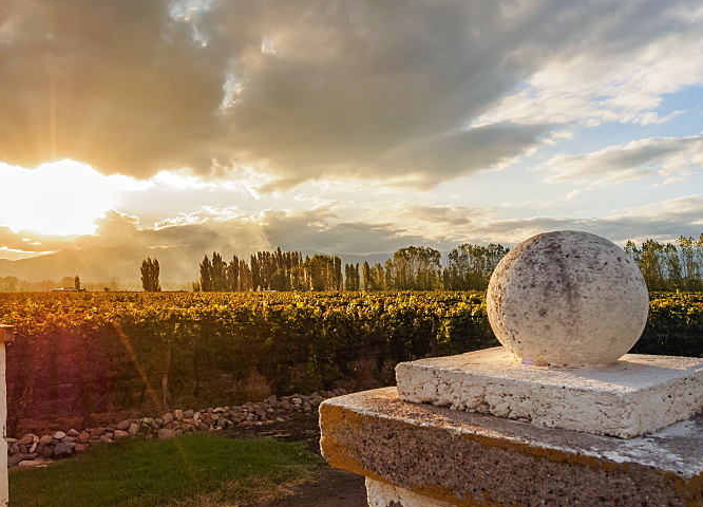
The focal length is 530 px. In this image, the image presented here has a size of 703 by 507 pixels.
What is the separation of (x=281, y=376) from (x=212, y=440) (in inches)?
134

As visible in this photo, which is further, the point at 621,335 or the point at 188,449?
the point at 188,449

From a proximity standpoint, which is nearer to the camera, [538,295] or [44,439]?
[538,295]

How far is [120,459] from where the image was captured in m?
6.89

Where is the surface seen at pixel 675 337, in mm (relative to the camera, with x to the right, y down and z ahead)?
(7928, 2129, 13812)

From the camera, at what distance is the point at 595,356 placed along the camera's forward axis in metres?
1.75

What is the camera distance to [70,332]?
8133 millimetres

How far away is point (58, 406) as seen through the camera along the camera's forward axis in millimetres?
8085

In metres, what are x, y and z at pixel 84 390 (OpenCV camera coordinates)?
(-4.51, 2.33, 8.38)

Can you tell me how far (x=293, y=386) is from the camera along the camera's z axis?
11.2 metres

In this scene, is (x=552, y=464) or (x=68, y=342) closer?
(x=552, y=464)

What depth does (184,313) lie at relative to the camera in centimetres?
1083

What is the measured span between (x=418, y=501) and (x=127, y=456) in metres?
6.67

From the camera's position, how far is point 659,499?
4.06ft

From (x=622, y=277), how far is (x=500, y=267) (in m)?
0.37

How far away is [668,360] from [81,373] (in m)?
8.58

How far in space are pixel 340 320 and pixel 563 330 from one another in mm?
10320

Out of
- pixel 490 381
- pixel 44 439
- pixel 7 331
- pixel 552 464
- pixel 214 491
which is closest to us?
pixel 552 464

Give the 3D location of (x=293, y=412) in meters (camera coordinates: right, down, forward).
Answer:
(-1.18, 3.23, 10.39)

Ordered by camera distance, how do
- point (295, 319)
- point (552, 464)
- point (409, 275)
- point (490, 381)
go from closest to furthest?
point (552, 464) → point (490, 381) → point (295, 319) → point (409, 275)

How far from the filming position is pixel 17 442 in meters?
7.16

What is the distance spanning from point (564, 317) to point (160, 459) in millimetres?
6680

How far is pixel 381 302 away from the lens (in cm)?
1670
